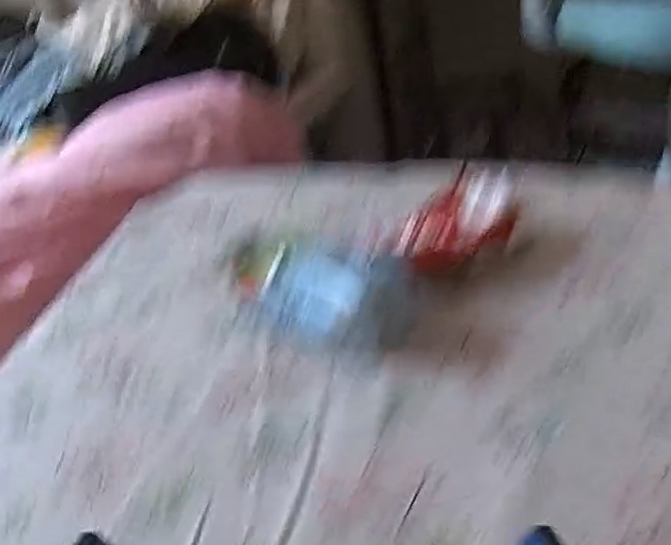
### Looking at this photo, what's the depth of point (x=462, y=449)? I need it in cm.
about 27 cm

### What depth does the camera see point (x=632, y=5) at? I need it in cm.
about 65 cm

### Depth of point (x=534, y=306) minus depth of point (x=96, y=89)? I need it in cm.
about -50 cm

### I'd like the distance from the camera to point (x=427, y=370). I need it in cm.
about 32 cm

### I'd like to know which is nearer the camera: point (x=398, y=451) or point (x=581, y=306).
point (x=398, y=451)

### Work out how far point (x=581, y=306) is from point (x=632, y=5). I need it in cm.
about 51 cm

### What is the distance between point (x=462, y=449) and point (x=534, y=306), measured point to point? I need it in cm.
about 12 cm

